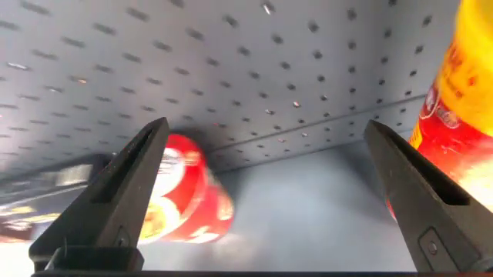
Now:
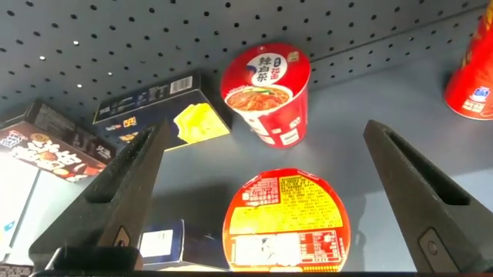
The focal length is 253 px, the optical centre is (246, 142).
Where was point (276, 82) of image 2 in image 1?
[166, 194]
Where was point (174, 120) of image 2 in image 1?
hidden
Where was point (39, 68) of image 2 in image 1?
out of view
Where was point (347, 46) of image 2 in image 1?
[272, 131]
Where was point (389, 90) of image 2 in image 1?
[327, 179]
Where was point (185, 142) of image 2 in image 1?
hidden
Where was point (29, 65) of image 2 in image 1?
out of view
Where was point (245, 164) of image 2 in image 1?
[160, 258]
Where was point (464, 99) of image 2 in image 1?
hidden
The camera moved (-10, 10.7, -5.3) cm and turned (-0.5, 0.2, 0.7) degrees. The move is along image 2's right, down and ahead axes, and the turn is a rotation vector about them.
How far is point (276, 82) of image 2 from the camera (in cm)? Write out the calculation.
In image 1: (166, 194)
Lens distortion: small
Without the rotation = (166, 194) rotated by (0.5, -0.2, -0.7) degrees = (166, 193)
Parallax in y = 193 - 82 = 111 px
Pixels from centre = 193 - 142 = 51 px
Depth = (focal length × move down - pixels from centre × move ahead) / parallax = (253 × 10.7 - 51 × (-5.3)) / 111 = (2707.1 - (-270.3)) / 111 = 2977.4 / 111 = 26.8 cm
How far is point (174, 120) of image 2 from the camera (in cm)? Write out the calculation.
In image 1: hidden, so can't triangulate
Depth ≈ 34.7 cm
